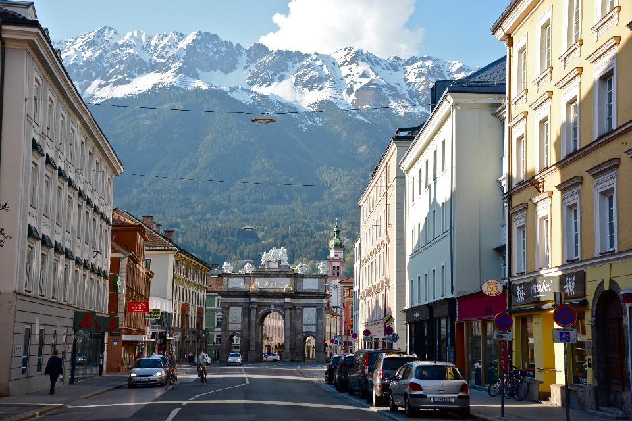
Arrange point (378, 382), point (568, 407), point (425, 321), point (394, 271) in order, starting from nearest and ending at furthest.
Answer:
point (568, 407)
point (378, 382)
point (425, 321)
point (394, 271)

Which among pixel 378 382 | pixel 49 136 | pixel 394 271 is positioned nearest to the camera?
pixel 378 382

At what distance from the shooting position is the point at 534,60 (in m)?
29.6

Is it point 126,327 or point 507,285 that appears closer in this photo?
point 507,285

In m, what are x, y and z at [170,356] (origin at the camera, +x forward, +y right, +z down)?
(43.28, -7.24, 7.24)

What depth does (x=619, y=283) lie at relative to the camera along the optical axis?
2203 centimetres

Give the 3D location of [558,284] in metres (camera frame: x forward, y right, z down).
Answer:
(26.23, 7.30, 2.23)

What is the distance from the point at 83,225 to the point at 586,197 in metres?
28.6

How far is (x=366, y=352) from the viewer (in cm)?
3403

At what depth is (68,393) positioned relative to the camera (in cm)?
3522

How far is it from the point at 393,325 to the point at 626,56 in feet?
138

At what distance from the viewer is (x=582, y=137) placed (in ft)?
81.3

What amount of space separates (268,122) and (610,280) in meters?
17.9

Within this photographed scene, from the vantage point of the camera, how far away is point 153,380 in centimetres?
4181

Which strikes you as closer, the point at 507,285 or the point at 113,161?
the point at 507,285

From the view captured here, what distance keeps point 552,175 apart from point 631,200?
6.07 meters

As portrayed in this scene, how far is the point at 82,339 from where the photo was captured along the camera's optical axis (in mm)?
44656

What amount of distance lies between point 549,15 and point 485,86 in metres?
12.3

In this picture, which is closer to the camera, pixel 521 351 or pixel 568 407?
pixel 568 407

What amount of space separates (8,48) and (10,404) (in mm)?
12588

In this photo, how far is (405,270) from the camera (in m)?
61.1

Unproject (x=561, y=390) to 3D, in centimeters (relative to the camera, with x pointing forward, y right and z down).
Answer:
(2638, 742, 545)

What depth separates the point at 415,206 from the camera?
176ft
